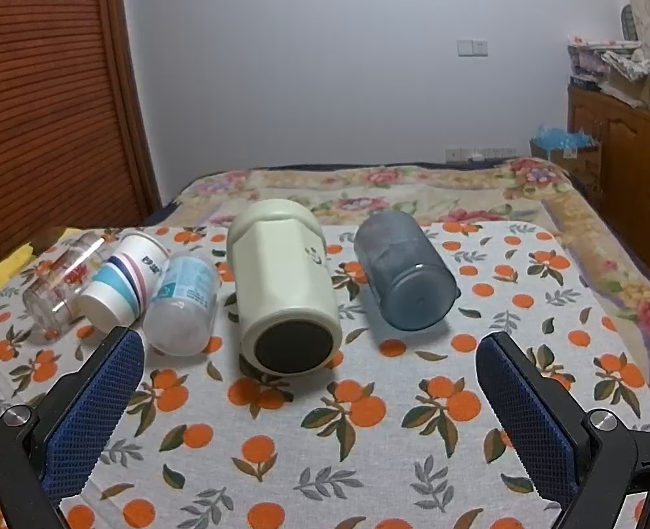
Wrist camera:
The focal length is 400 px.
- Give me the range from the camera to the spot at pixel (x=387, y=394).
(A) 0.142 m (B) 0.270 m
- (B)
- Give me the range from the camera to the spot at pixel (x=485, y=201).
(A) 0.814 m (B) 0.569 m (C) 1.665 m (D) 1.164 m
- (D)
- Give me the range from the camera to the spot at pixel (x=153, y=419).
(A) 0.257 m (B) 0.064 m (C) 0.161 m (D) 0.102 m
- (A)
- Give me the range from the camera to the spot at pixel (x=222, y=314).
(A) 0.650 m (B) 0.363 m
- (B)
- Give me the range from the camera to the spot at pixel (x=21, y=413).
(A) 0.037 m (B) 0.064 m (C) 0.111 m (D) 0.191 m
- (B)
